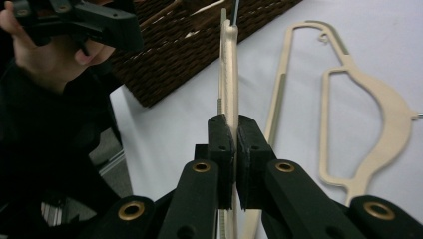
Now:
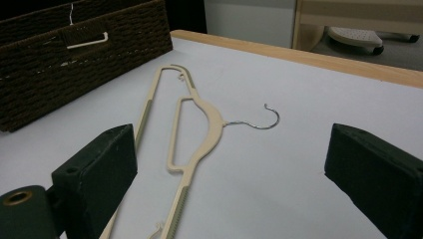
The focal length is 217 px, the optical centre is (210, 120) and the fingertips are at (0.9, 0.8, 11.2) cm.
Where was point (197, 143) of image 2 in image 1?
[364, 145]
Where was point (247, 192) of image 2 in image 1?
out of view
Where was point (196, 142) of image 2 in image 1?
[361, 143]
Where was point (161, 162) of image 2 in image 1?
[307, 167]
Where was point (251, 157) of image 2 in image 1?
out of view
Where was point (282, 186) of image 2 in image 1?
out of view
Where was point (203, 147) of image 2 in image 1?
[378, 154]
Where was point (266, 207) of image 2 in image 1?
out of view
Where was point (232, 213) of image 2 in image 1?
out of view
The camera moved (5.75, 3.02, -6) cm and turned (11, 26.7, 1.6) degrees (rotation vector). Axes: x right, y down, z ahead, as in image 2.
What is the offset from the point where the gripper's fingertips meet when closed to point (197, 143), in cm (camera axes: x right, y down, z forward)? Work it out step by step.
In image 1: (364, 145)
Lens distortion: small
Without the rotation = (364, 145) rotated by (-11, -26.7, -1.6) degrees = (247, 178)
Shift in x = 247 - 197 = 50 px
Pixels from centre = 247 - 210 = 37 px
Depth = (focal length × move right - pixels from centre × move ahead) / shift = (217 × 5.75 - 37 × (-6)) / 50 = (1247.75 - (-222)) / 50 = 1469.75 / 50 = 29.4 cm
Right of the camera = (x - centre x) × depth / focal length = (197 - 210) × 29.4 / 217 = -1.8 cm
Down from the camera = (y - centre y) × depth / focal length = (143 - 120) × 29.4 / 217 = 3.1 cm
From the fingertips = (right, down, depth) - fingertips = (-1.8, 3.1, 29.4) - (0.9, 0.8, 11.2) = (-2.7, 2.3, 18.2) cm
Between the fingers? no
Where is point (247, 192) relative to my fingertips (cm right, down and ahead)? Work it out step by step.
In image 1: out of view, so can't triangulate
Estimated depth ≈ 22.7 cm
Right of the camera = (x - centre x) × depth / focal length = (247 - 210) × 22.7 / 217 = 3.9 cm
Down from the camera = (y - centre y) × depth / focal length = (192 - 120) × 22.7 / 217 = 7.5 cm
From the fingertips = (right, down, depth) - fingertips = (3.9, 7.5, 22.7) - (0.9, 0.8, 11.2) = (3.0, 6.7, 11.5) cm
Between the fingers? no
